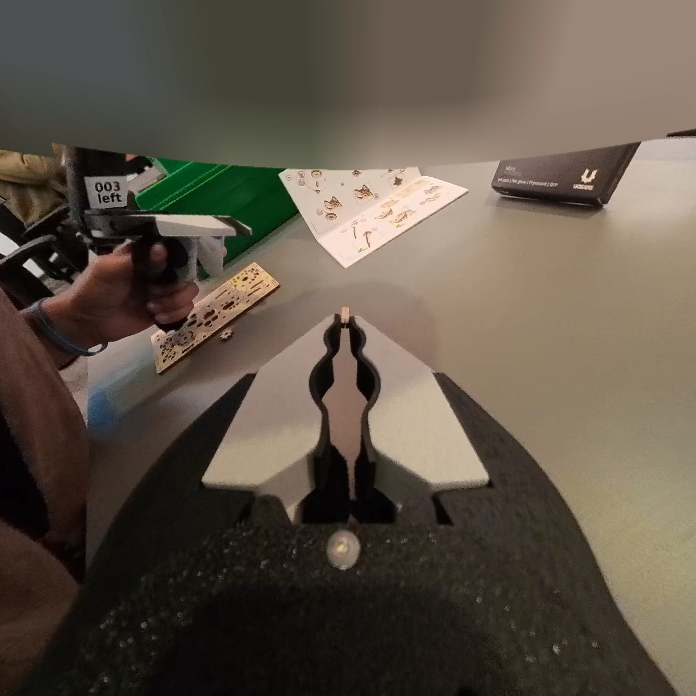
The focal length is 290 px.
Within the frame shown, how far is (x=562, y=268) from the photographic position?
0.712 feet

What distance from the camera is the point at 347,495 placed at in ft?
0.56

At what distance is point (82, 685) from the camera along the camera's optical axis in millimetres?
37

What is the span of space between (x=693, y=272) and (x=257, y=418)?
0.27m

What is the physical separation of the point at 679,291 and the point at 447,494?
221mm

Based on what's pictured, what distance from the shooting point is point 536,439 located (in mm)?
155

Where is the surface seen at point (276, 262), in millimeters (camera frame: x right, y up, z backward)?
(-95, 112, -386)

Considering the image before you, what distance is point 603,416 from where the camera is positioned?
0.15m

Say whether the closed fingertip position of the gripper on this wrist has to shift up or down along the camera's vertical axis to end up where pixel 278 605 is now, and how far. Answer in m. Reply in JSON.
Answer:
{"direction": "down", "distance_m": 0.053}

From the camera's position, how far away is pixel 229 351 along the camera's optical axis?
0.991ft

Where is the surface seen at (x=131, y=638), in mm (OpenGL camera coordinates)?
(-30, -40, -41)

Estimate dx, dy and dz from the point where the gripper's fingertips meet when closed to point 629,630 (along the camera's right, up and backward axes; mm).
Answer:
(43, -58, 108)

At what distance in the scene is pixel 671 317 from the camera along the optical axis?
0.17 metres

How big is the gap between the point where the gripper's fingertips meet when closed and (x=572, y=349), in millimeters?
140

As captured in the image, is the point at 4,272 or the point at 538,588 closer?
the point at 538,588

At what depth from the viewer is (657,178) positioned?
238 mm

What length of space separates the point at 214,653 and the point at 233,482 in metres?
0.03

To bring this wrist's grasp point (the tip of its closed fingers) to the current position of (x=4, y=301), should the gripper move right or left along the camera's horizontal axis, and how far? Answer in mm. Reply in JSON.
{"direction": "left", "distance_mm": 288}

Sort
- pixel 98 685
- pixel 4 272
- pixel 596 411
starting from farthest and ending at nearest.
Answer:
1. pixel 4 272
2. pixel 596 411
3. pixel 98 685

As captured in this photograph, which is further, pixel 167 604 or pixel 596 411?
pixel 596 411

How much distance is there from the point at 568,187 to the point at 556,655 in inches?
11.96

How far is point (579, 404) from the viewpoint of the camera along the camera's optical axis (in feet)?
0.52

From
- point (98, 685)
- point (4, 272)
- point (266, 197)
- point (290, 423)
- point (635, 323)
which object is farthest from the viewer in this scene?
point (4, 272)

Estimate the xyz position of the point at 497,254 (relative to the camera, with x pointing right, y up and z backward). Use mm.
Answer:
(128, 80, -250)

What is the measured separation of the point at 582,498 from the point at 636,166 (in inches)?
11.68

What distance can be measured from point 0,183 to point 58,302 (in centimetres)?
207.6
